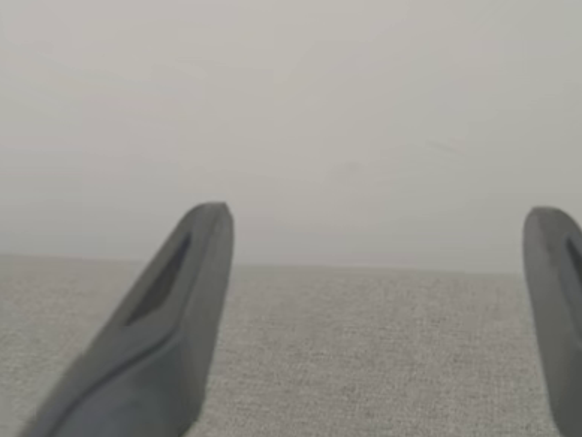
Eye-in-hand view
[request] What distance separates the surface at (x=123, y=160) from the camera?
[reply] 615 millimetres.
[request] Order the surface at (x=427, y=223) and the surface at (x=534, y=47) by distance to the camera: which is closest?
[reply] The surface at (x=534, y=47), by the look of it.
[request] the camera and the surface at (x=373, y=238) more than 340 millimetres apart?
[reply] yes
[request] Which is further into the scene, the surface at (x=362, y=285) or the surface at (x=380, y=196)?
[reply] That would be the surface at (x=380, y=196).
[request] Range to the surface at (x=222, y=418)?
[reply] 351 millimetres from the camera.
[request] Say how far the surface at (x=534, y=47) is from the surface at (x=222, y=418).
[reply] roughly 331 millimetres
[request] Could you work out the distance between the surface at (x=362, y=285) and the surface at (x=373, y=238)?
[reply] Roughly 174 millimetres in a straight line.
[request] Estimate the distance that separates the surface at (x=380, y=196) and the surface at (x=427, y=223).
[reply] 43 millimetres
